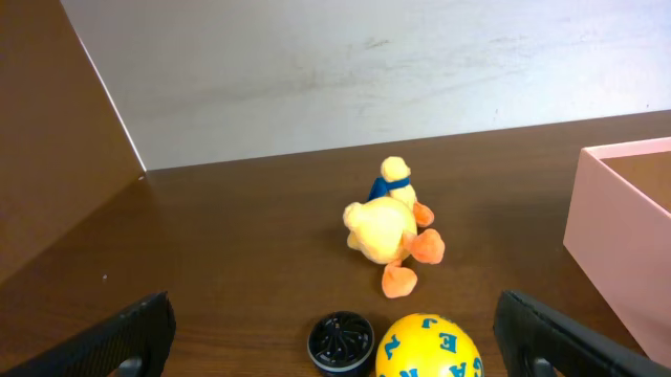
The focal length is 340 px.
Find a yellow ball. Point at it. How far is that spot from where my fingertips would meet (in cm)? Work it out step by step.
Where the fingertips would meet: at (333, 309), depth: about 9.5 cm
Yellow ball: at (427, 349), depth: about 20.6 cm
Forward = object depth - fingertip depth = 20.6 - 9.5 = 11.1 cm
Right of the fingertips: about 5.6 cm
Down from the fingertips: about 6.4 cm
Total distance = sqrt(forward^2 + right^2 + down^2) = sqrt(11.1^2 + 5.6^2 + 6.4^2) = 14.0 cm
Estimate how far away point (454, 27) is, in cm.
52.0
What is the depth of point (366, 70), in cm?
57.1
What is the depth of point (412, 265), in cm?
34.4
